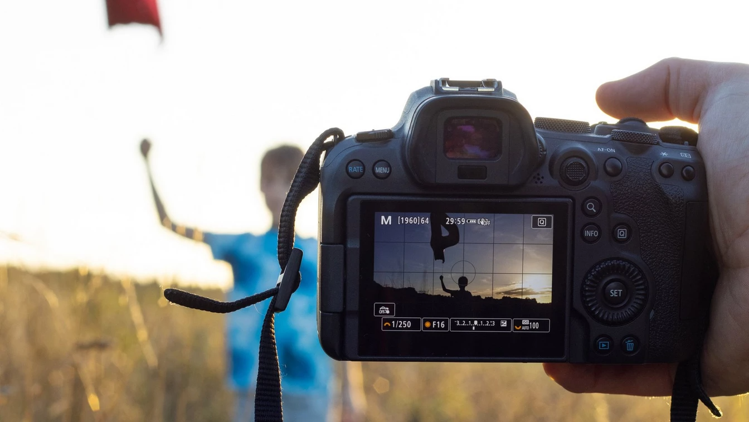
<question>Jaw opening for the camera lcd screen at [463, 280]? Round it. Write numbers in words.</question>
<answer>seven centimetres</answer>
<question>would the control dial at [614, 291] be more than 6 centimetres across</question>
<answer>no</answer>
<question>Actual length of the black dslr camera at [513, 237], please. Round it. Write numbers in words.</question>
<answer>fourteen centimetres</answer>
